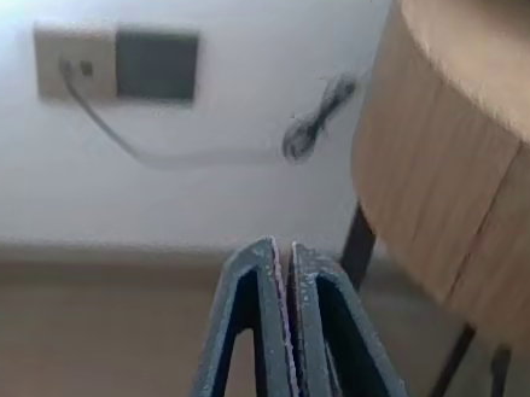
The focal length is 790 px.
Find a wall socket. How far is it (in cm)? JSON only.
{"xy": [80, 45], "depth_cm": 85.8}
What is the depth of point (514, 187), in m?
0.490
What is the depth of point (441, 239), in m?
0.561
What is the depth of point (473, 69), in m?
0.518
